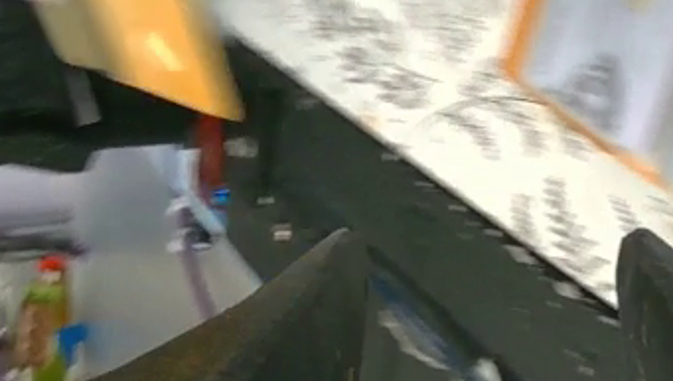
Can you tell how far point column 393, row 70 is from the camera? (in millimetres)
approx. 363 mm
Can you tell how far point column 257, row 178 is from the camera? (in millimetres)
approx. 481 mm
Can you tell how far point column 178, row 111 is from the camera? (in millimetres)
approx. 519 mm
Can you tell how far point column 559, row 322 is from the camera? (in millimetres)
approx. 288 mm
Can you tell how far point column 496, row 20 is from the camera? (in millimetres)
approx. 300 mm
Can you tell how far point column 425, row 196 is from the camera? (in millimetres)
approx. 350 mm
